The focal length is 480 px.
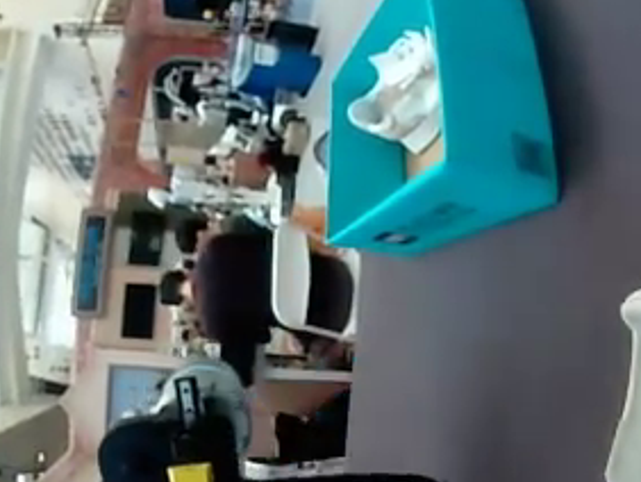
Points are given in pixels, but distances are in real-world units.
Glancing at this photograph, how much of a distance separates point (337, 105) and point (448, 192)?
15.54 inches

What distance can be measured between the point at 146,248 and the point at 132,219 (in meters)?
0.48

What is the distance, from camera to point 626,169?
363 mm

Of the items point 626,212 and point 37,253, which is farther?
point 37,253

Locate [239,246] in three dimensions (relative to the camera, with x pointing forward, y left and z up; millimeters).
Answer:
(2117, 357, -22)

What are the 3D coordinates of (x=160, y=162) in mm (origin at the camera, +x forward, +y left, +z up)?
(6404, 2183, 1165)

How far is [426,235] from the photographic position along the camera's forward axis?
2.102ft

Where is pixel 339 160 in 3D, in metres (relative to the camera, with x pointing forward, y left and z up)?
(0.785, -0.033, 0.134)

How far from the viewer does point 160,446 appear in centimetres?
31.5

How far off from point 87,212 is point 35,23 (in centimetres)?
302.7

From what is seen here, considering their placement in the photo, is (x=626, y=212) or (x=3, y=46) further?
(x=3, y=46)

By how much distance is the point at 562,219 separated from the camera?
1.454 ft

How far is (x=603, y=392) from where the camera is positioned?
35.1 centimetres

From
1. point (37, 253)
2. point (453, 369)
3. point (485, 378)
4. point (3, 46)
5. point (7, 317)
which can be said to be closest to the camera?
point (485, 378)

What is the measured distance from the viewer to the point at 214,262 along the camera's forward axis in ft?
6.74

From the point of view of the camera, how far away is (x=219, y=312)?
203.5cm

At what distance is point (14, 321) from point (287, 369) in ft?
18.76

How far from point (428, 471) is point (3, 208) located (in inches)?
281.48

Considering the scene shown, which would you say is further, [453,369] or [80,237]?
[80,237]

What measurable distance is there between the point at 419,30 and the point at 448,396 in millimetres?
508

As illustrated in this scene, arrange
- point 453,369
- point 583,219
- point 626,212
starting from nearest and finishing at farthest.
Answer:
point 626,212 < point 583,219 < point 453,369

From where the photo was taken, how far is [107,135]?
6.22 metres

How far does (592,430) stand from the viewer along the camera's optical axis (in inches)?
13.83
